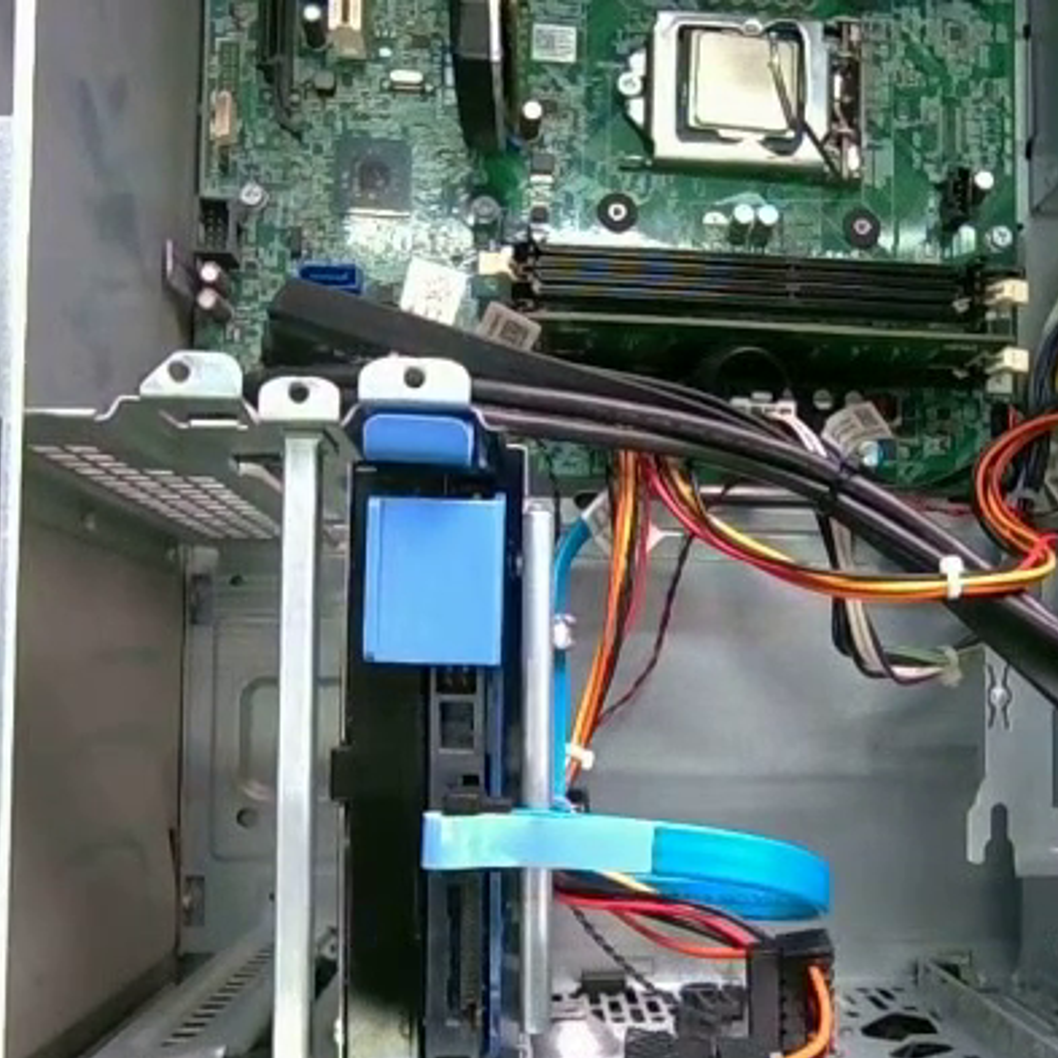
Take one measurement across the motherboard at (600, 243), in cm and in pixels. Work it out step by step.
Physical size ≈ 24.2 cm
Endpoints: (197, 243), (1018, 243)
Size in the image = 1018 - 197 = 821 px
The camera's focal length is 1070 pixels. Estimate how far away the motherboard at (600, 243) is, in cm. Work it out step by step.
Distance from the camera = focal length * physical size / size in the image = 1070 * 24.2 / 821 = 31.5 cm
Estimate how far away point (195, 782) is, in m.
0.31
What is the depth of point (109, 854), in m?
0.24
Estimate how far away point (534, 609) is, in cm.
17.9
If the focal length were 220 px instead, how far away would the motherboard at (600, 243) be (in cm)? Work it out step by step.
Distance from the camera = focal length * physical size / size in the image = 220 * 24.2 / 821 = 6.5 cm
